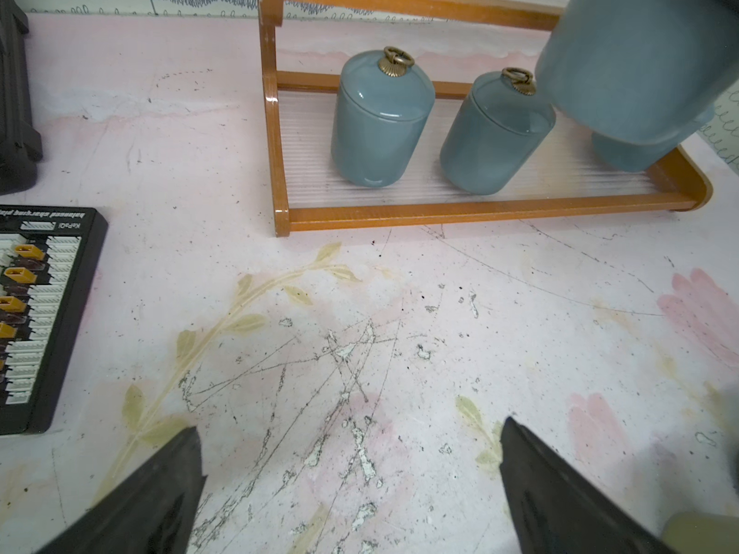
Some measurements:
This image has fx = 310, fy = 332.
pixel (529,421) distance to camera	10 inches
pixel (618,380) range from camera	11 inches
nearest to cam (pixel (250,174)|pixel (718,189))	pixel (250,174)
